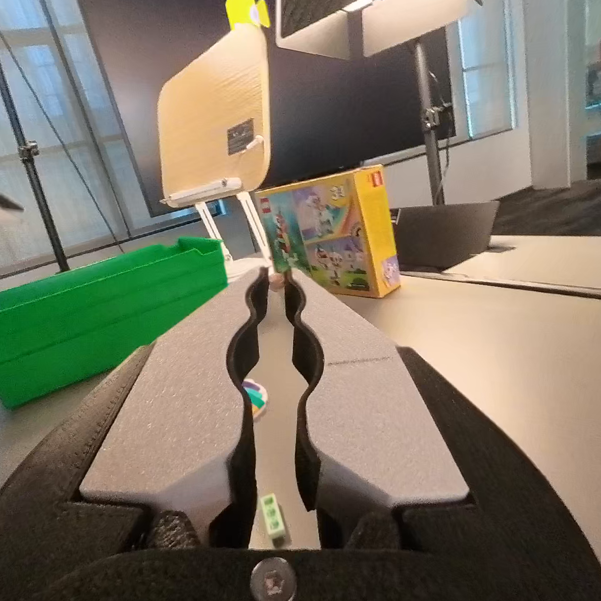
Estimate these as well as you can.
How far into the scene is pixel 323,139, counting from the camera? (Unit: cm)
184.3 centimeters
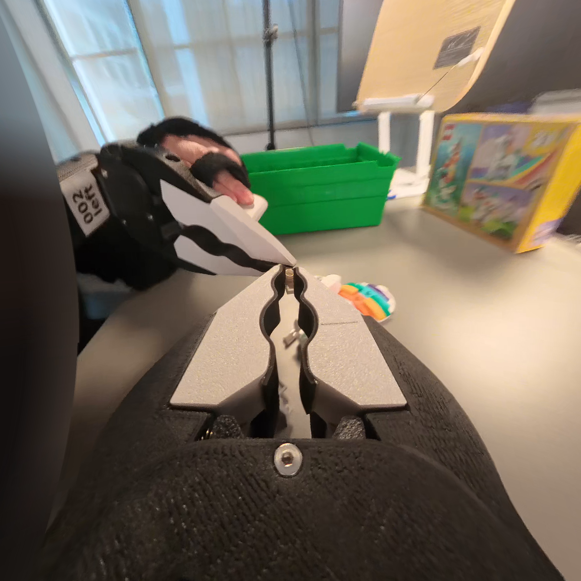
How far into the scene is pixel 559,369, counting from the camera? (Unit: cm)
18.6 centimeters
